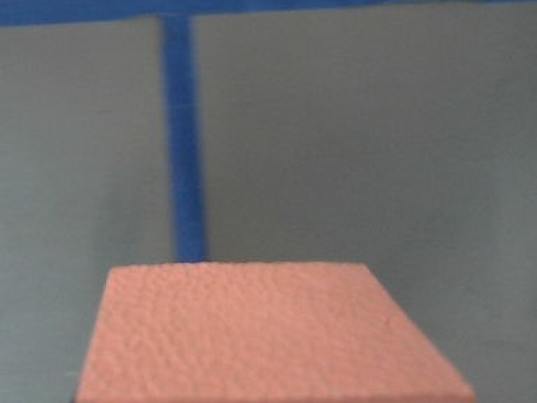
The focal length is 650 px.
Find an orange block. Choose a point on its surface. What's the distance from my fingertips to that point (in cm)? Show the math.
Where the fingertips would meet: pixel (242, 380), depth ≈ 16.0 cm
Orange block: pixel (248, 368), depth ≈ 10.5 cm
Ahead = object depth - fingertip depth = 10.5 - 16.0 = -5.5 cm
Right of the fingertips ≈ -0.3 cm
Down from the fingertips ≈ -2.2 cm
Straight-line distance = √(ahead² + right² + down²) = √((-5.5)² + (-0.3)² + (-2.2)²) = 5.9 cm
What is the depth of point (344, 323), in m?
0.125
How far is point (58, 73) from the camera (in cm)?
18.9
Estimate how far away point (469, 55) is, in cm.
19.3
